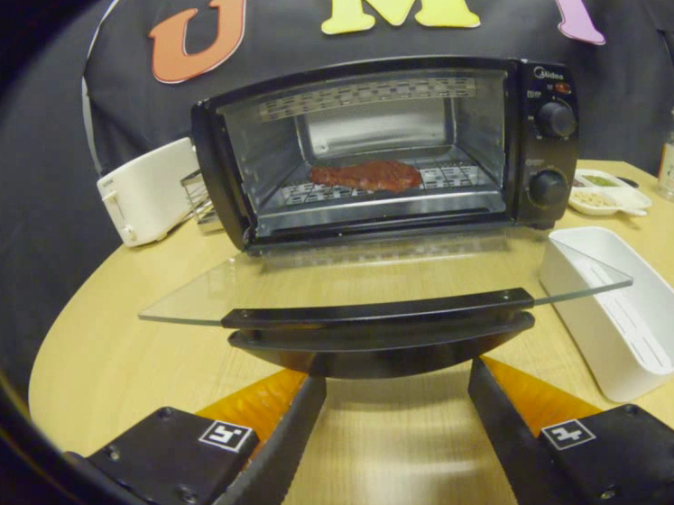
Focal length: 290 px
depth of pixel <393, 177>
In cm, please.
28.3
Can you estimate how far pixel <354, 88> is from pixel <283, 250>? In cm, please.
20.2
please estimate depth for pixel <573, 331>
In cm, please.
13.8
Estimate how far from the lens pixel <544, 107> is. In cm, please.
15.8
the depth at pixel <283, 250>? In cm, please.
27.0
